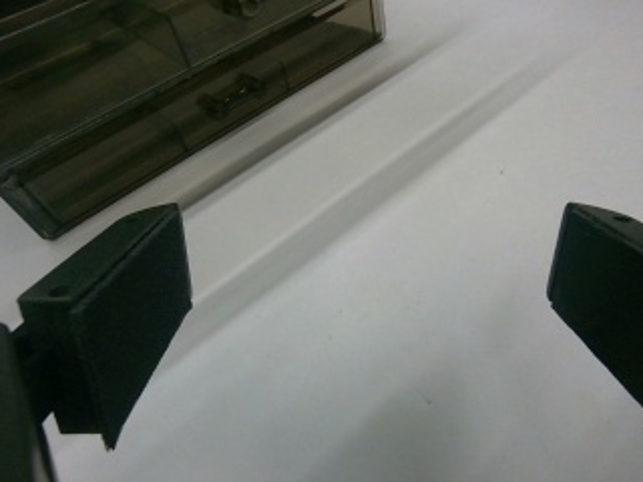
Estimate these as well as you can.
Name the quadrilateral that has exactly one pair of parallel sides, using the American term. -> A trapezoid
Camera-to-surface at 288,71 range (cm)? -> 25.6 cm.
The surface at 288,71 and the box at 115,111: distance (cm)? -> 9.9 cm.
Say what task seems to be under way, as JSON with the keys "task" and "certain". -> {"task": "possibly reaching toward or opening a drawer", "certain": false}
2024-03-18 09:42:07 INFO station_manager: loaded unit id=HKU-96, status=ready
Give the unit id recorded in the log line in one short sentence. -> The unit id in the log is HKU-96.
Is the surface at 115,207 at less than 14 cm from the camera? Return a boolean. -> False
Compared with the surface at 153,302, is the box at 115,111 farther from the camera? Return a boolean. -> True
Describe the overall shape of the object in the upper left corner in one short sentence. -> It is boxy and rectangular, with straight edges.
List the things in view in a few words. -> Dark see-through plastic drawers, white surface, black gripper jaws
